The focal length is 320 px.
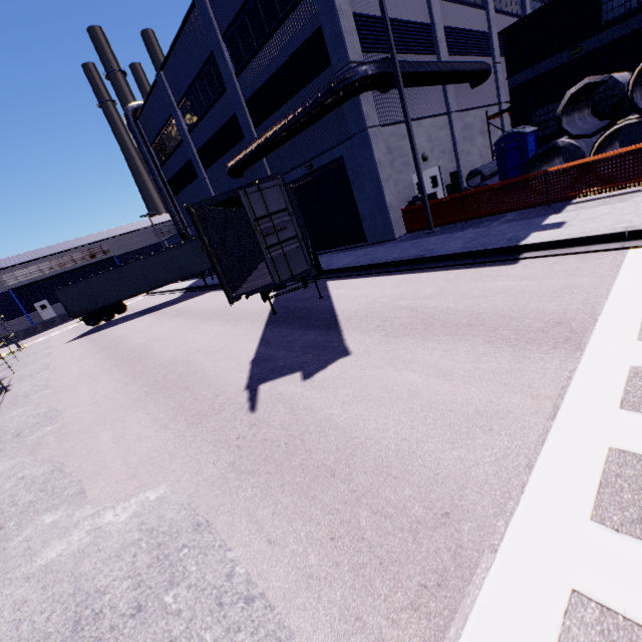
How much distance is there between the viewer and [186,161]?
26734mm

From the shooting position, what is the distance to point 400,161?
636 inches

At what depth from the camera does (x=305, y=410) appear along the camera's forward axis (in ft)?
16.7

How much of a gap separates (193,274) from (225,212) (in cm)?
1502

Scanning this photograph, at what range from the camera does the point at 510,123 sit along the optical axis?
25.0m

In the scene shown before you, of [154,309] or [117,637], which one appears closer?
[117,637]

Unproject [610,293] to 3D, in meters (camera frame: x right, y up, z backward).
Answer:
(4.75, 0.45, -5.27)

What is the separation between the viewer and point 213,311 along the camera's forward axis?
15289 mm

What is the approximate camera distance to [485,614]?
217 cm

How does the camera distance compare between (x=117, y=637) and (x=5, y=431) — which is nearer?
(x=117, y=637)

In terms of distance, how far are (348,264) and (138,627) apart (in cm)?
1208

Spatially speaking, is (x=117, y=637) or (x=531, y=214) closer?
(x=117, y=637)

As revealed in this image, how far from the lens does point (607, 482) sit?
2.67 metres

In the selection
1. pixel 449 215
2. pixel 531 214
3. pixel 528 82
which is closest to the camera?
pixel 531 214

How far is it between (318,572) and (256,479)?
1510 mm

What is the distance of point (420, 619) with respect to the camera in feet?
7.41

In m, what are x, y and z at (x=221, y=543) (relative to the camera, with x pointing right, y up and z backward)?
(-1.04, -2.32, -3.36)

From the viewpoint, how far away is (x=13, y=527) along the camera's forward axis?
4645mm

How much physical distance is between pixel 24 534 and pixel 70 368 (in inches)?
472

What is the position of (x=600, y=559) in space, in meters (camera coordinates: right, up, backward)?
(1.94, -1.66, -2.23)

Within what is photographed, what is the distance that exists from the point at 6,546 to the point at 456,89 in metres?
26.1

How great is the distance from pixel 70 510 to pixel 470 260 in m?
10.1

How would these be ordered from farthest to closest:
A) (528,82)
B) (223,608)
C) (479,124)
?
(479,124) > (528,82) > (223,608)
